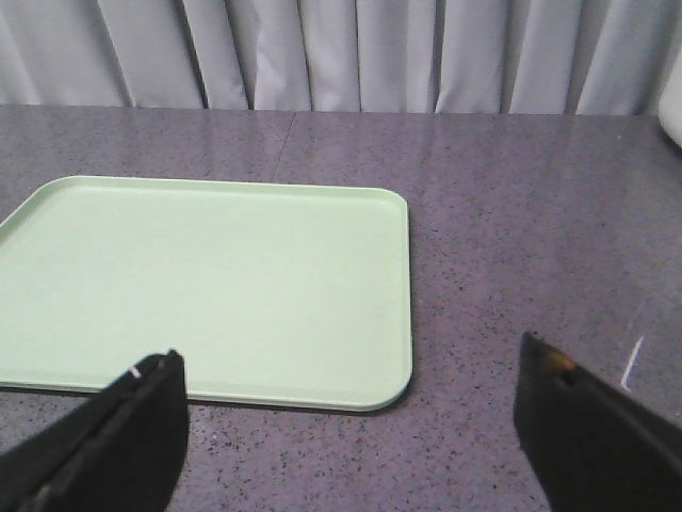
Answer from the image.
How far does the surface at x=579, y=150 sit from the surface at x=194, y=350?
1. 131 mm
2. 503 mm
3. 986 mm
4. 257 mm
2.
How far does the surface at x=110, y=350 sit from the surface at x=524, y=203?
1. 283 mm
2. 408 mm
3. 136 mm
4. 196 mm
2.
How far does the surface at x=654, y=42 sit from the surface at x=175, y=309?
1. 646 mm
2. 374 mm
1.
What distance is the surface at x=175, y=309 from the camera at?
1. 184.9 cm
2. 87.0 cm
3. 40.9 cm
3.
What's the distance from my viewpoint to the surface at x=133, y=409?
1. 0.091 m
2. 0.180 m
1.
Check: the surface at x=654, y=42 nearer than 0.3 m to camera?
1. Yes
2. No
2.
